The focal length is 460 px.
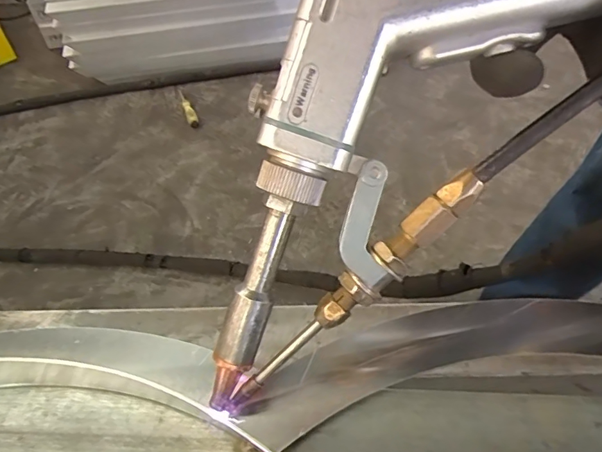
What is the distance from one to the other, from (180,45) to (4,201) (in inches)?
27.27

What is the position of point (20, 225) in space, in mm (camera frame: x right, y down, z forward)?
(-695, -1, 1130)

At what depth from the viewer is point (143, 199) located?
1.189 meters

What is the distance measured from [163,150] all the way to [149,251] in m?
0.350

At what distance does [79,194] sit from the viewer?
3.932 feet

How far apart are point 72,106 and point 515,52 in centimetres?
150.8

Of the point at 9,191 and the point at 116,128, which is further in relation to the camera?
the point at 116,128

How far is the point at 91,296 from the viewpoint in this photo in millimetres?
997

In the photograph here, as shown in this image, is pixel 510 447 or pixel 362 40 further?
pixel 510 447

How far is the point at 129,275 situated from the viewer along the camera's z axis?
1.027 metres

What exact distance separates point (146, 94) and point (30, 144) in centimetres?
36.9

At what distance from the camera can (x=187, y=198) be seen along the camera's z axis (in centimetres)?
117.3

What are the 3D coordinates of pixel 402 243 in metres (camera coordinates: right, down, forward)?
(0.041, 0.007, 0.183)

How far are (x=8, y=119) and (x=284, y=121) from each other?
159.2 centimetres

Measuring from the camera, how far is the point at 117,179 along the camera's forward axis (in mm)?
1230

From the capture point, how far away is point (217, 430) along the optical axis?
0.203 meters

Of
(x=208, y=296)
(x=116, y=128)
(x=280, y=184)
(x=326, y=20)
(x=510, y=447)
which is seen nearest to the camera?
(x=326, y=20)

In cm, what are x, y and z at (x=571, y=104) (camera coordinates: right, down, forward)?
(10.1, -4.5, 17.0)

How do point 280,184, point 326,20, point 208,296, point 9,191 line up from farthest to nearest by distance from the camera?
point 9,191 → point 208,296 → point 280,184 → point 326,20

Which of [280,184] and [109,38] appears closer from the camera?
[280,184]

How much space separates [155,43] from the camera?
142.7cm

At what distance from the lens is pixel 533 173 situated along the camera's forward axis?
1244 millimetres

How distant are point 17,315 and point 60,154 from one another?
1.059 metres
